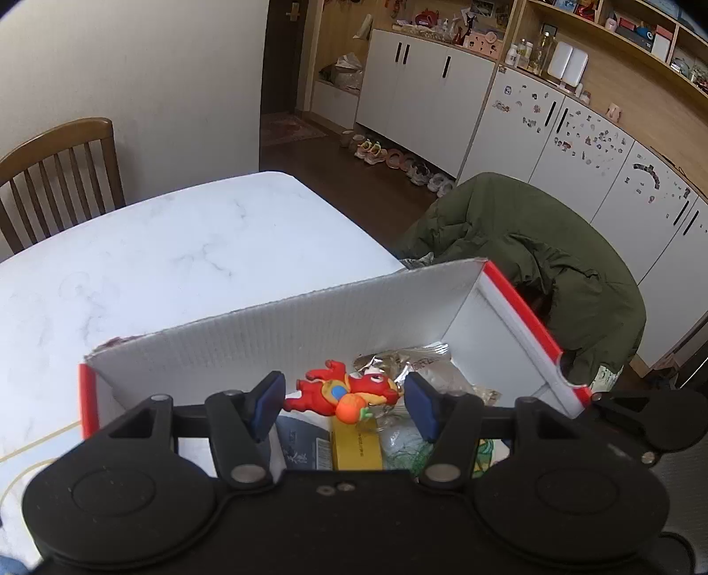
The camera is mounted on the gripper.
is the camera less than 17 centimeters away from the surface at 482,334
No.
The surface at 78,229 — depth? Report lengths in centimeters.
33.4 centimeters.
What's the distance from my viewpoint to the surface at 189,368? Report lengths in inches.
6.9 inches.
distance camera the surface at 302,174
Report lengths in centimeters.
195.3 centimeters.
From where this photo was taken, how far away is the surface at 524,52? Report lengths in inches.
47.5 inches.
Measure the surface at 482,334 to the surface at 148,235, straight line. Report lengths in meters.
0.383 meters.
